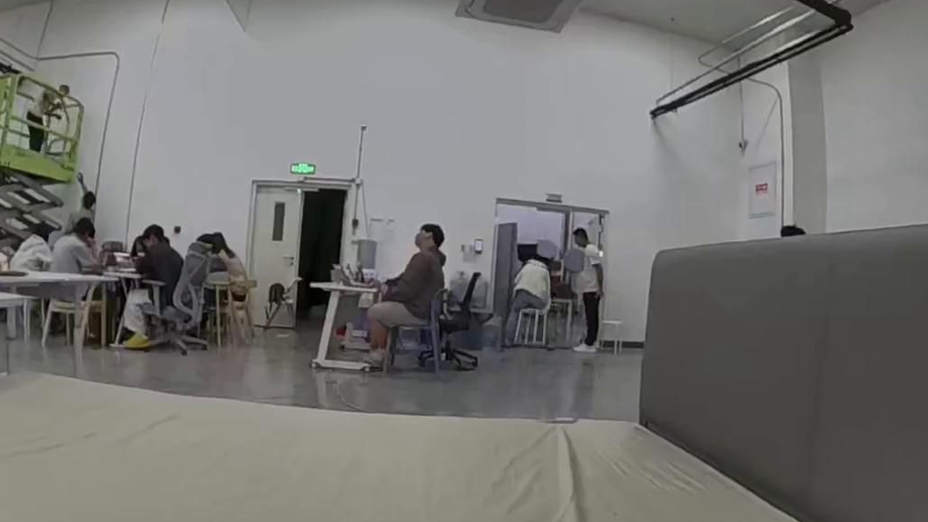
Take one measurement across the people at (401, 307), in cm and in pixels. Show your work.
Real size ≈ 119.9 cm
Edges: (367, 360), (440, 248)
Apparent size = √((440 − 367)² + (360 − 248)²) = 134 px
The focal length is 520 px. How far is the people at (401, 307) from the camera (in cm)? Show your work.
Distance = focal length × real size ÷ apparent size = 520 × 119.9 ÷ 134 = 465.3 cm
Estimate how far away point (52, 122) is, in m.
5.694
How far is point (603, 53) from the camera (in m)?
7.364
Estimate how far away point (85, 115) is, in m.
6.182
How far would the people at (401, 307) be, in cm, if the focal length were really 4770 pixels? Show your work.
Distance = focal length × real size ÷ apparent size = 4770 × 119.9 ÷ 134 = 4268.1 cm
